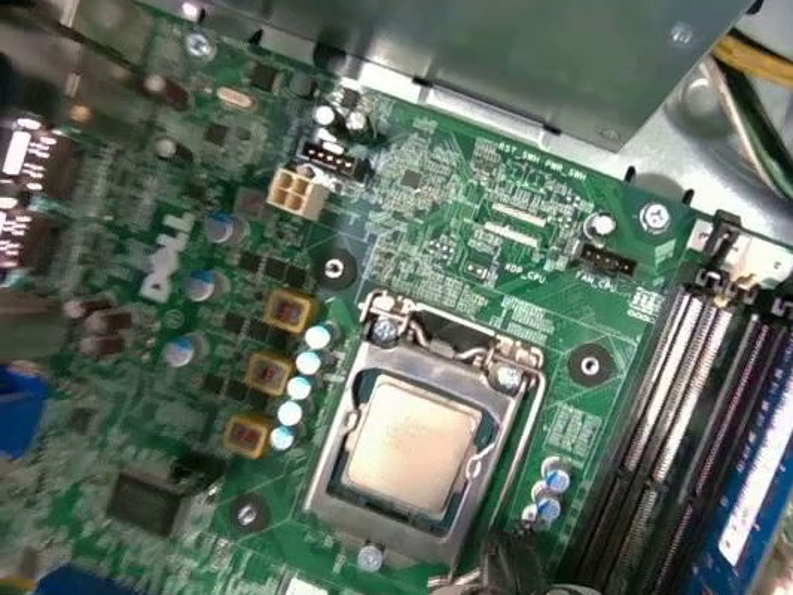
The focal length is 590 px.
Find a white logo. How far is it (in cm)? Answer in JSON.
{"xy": [164, 261], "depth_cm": 16.6}
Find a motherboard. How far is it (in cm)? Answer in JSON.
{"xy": [378, 335], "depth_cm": 16.2}
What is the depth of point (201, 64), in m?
0.162
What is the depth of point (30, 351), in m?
0.155
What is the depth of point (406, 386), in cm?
16.0
